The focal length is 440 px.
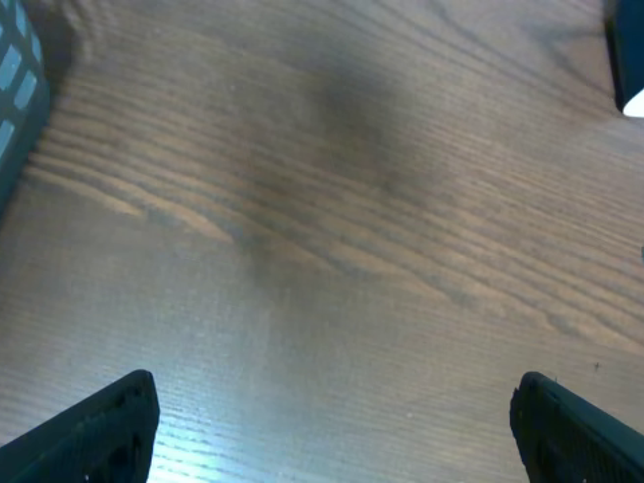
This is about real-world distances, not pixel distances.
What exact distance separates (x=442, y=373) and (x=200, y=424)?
0.166 metres

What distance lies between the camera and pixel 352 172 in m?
0.323

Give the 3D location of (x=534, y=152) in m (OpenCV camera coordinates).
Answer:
(0.175, -0.073, 0.353)

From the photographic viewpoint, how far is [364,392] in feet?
0.969

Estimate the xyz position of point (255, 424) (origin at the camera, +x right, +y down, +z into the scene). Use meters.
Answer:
(-0.043, 0.118, 0.280)

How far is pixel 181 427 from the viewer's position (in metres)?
0.273

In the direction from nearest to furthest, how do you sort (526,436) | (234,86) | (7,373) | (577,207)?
(526,436)
(7,373)
(234,86)
(577,207)

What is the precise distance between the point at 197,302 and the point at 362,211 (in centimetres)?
13.1

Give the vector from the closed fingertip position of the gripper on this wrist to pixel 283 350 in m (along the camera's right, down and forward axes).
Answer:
(-0.027, 0.039, 0.196)

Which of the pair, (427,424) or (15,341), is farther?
(427,424)

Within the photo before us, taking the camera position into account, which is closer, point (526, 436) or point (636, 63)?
point (526, 436)

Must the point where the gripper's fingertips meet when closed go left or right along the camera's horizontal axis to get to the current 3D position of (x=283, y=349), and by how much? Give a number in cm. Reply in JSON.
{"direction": "left", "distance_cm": 2.7}

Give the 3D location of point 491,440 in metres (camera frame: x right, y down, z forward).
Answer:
(0.120, 0.141, 0.303)

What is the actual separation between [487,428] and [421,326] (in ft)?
0.281

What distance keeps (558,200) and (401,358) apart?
184 mm

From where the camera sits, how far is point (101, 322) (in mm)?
277

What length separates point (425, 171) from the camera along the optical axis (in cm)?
33.3

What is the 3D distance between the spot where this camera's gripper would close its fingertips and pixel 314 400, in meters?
0.207

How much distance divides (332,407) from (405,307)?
0.085 meters

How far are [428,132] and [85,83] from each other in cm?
25.1

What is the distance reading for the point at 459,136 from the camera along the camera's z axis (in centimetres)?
34.4

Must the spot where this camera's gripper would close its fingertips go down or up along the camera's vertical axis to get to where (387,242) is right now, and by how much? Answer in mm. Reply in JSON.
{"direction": "up", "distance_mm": 33}

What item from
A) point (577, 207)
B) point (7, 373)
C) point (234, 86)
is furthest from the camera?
point (577, 207)

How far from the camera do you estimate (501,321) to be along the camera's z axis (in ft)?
1.052

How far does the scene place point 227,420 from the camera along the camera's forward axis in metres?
0.278

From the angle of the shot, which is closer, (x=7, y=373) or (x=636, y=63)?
(x=7, y=373)

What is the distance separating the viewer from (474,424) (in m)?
0.303
